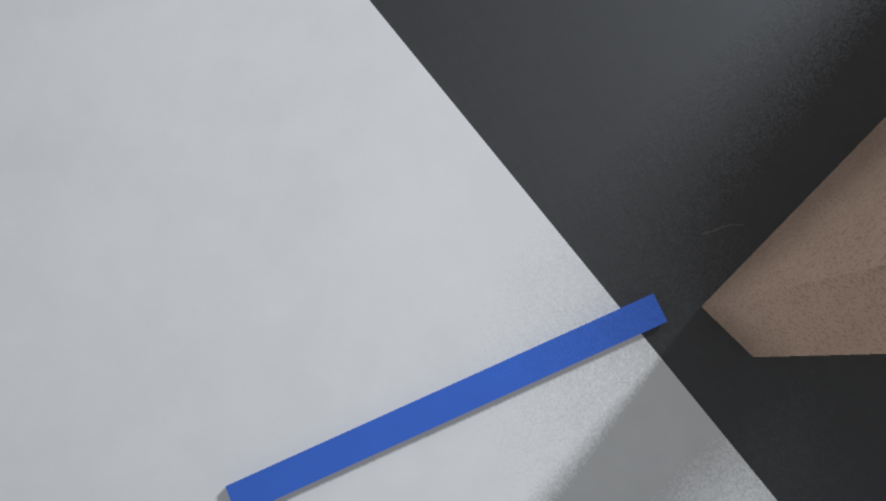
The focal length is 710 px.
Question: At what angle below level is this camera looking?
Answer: 81°

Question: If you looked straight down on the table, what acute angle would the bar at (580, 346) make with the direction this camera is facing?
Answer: 66°

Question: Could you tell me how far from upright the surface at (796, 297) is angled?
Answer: 0°

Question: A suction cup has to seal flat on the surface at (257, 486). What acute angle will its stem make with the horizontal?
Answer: 90°

